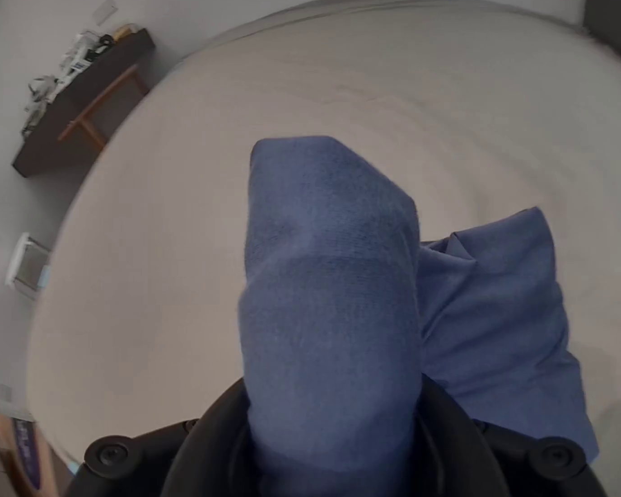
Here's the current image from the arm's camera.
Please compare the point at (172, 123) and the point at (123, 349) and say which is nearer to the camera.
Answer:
point at (123, 349)
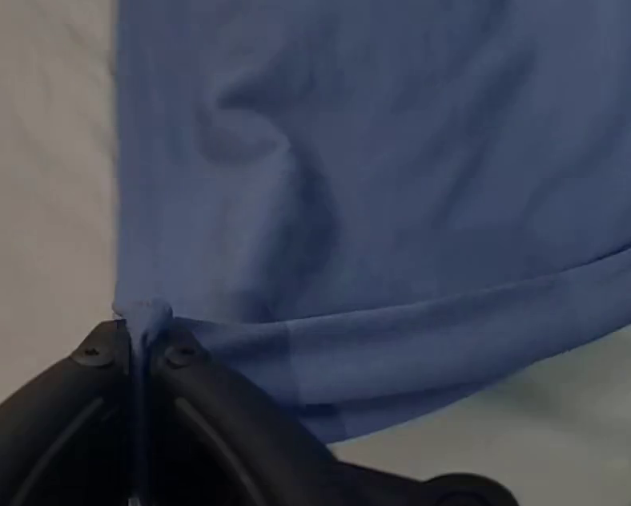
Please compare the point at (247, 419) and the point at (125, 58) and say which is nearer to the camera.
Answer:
point at (247, 419)
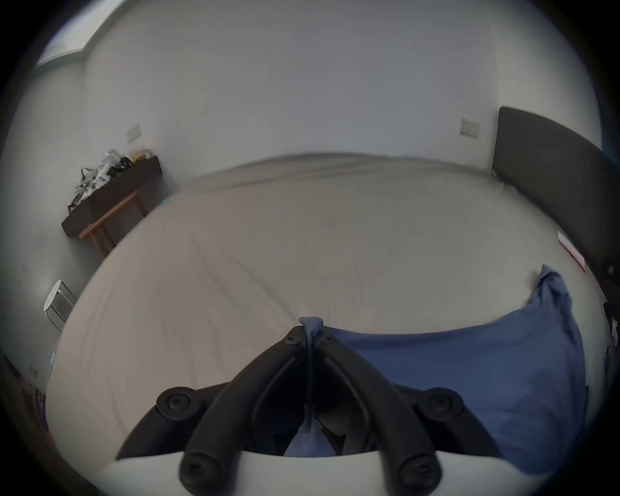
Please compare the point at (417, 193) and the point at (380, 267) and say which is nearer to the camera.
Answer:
point at (380, 267)
